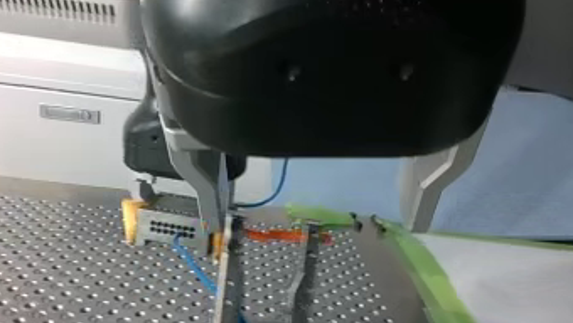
Input: Depth estimate for the surface at <481, 227>, please.
Output: about 69.8 cm
Input: Depth estimate for the surface at <467, 222>, please.
Output: about 70.4 cm
Input: Depth estimate for the surface at <145, 270>, please.
Output: about 45.0 cm
Input: Depth estimate for the surface at <88, 132>, please.
Output: about 106.1 cm
Input: Depth estimate for the surface at <37, 47>, please.
Output: about 105.3 cm
Input: Depth estimate for the surface at <105, 239>, please.
Output: about 49.1 cm
